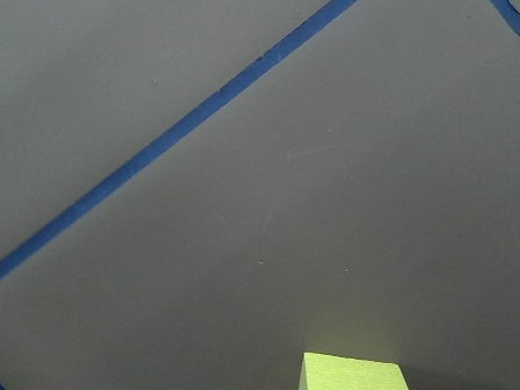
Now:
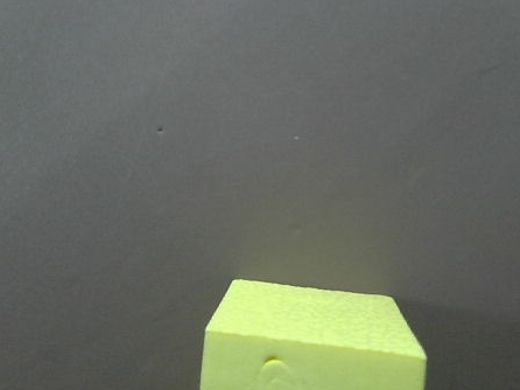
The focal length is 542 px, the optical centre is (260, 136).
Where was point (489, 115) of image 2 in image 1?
[462, 260]
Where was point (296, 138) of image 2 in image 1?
[346, 270]
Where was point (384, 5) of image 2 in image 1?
[403, 191]
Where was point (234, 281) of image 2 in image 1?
[306, 354]
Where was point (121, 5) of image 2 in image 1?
[238, 182]
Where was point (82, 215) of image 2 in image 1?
[210, 311]
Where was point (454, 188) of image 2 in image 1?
[438, 303]
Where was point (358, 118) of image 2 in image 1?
[384, 259]
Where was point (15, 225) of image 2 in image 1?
[167, 317]
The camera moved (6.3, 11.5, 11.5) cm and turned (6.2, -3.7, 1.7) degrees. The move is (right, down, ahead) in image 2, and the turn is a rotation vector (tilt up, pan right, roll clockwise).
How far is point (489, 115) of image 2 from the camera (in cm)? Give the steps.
In image 1: (462, 260)
Lens distortion: small
With the camera's turn undone = (462, 260) rotated by (-6.2, 3.7, -1.7) degrees = (515, 321)
Parallax in y = 321 − 115 = 206 px
Pixels from centre = 321 − 136 = 185 px
Depth = (focal length × move down − pixels from centre × move ahead) / parallax = (542 × 11.5 − 185 × 11.5) / 206 = (6233 − 2127.5) / 206 = 4105.5 / 206 = 19.9 cm
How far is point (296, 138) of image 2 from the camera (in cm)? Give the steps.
In image 1: (346, 270)
Lens distortion: small
With the camera's turn undone = (346, 270) rotated by (-6.2, 3.7, -1.7) degrees = (391, 333)
Parallax in y = 333 − 138 = 195 px
Pixels from centre = 333 − 136 = 197 px
Depth = (focal length × move down − pixels from centre × move ahead) / parallax = (542 × 11.5 − 197 × 11.5) / 195 = (6233 − 2265.5) / 195 = 3967.5 / 195 = 20.3 cm
